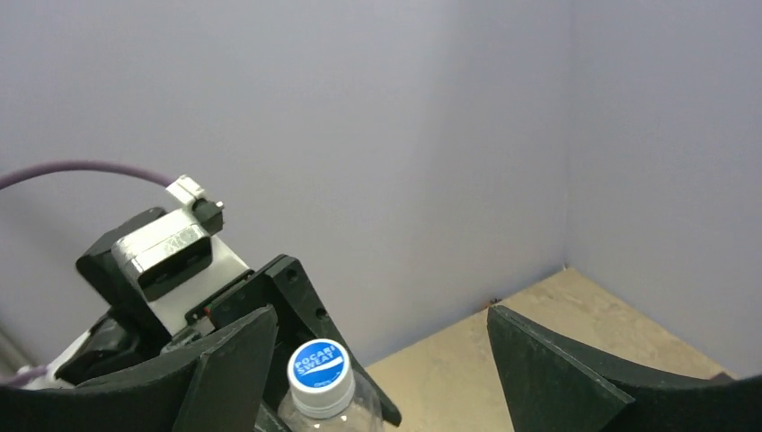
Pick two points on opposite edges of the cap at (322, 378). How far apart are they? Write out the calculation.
Actual span ≈ 2.9 cm
Edge pixels: (290, 385), (352, 372)
Span in pixels = √((352 − 290)² + (385 − 372)²) = 63 px
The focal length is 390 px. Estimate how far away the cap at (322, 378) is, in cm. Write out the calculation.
Depth = focal length × actual span ÷ span in pixels = 390 × 2.9 ÷ 63 = 18.0 cm
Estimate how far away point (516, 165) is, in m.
0.799
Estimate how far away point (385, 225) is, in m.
0.744
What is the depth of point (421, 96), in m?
0.672
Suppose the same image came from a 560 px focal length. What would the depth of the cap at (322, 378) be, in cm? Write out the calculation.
Depth = focal length × actual span ÷ span in pixels = 560 × 2.9 ÷ 63 = 25.8 cm
